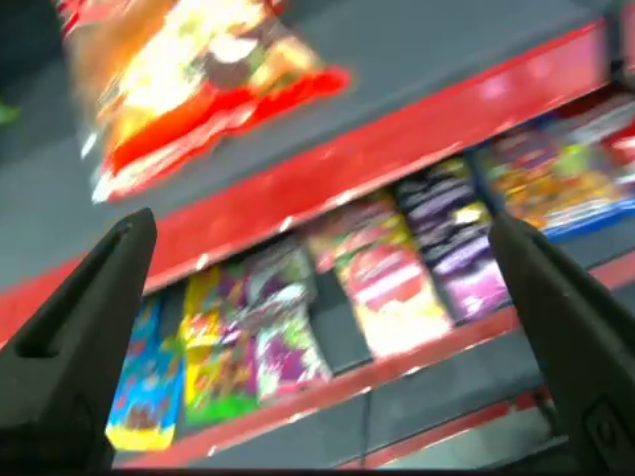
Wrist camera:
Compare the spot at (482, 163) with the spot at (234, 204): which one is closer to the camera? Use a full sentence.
Of the two, the spot at (482, 163) and the spot at (234, 204), the one nearest the camera is the spot at (234, 204).
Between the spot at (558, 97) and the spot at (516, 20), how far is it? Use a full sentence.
The 3D distance between the spot at (516, 20) and the spot at (558, 97) comes to 5.5cm.
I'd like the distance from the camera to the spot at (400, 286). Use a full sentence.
From where the picture was taken, the spot at (400, 286) is about 62.3cm away.
